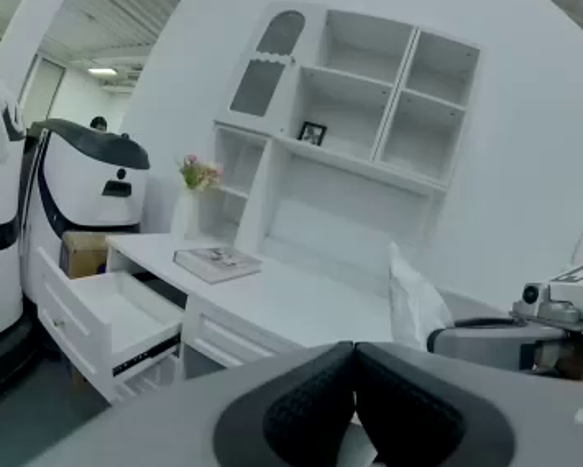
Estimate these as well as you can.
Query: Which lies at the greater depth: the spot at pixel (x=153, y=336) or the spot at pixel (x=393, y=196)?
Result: the spot at pixel (x=393, y=196)
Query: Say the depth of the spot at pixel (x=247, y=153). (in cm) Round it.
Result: 129 centimetres
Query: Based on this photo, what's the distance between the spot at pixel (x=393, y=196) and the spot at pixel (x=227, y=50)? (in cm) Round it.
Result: 137 centimetres
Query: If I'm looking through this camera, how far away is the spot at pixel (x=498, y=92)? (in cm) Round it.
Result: 82 centimetres
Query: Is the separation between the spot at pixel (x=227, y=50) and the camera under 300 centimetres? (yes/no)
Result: yes
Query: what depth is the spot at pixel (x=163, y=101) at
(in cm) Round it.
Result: 156 centimetres
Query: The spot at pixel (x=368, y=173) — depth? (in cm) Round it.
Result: 98 centimetres
